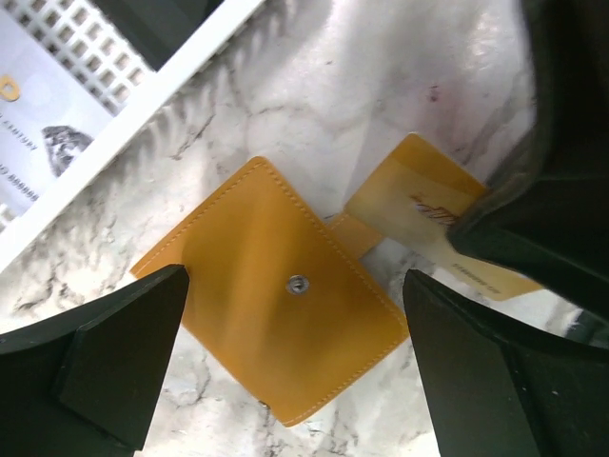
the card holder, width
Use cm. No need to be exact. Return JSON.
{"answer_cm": 10}
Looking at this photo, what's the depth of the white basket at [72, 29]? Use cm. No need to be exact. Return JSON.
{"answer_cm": 15}
